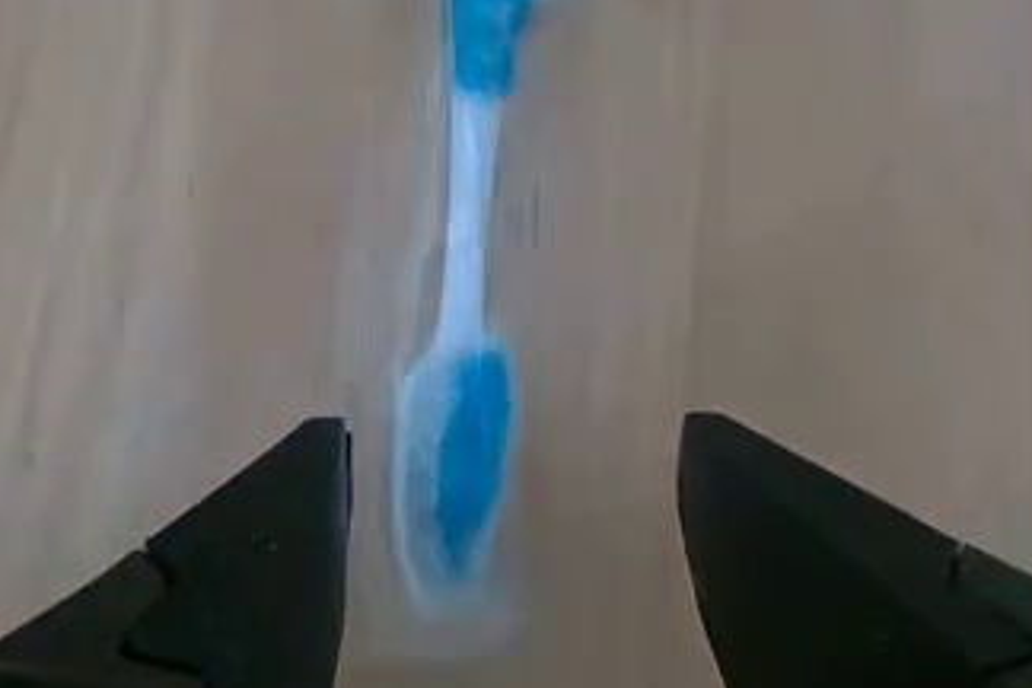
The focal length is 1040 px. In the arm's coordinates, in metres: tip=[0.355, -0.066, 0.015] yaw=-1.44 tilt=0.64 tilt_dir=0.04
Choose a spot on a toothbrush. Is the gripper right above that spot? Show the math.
Toothbrush: at (457, 390)
Spot straight below the gripper: (482, 472)
Offset right in the image ≈ -0.004 m
Offset up in the image ≈ 0.011 m
Image right, in the arm's axes = (cos(yaw), sin(yaw)) = (cos(-1.44), sin(-1.44)) = (0.130, -0.991)
Image up, in the arm's axes = (-sin(yaw), cos(yaw)) = (0.991, 0.130)
Move = offset right * image right + offset up * image up = -0.004 * (0.130, -0.991) + 0.011 * (0.991, 0.130) = (0.010, 0.005) m
Target = tip + move = (0.355, -0.066) + (0.010, 0.005) = (0.365, -0.061) m
Length of the move = sqrt(0.010^2 + 0.005^2) = 0.011 m
Lined up (within 0.02 m)? 0.011 < 0.02, so yes
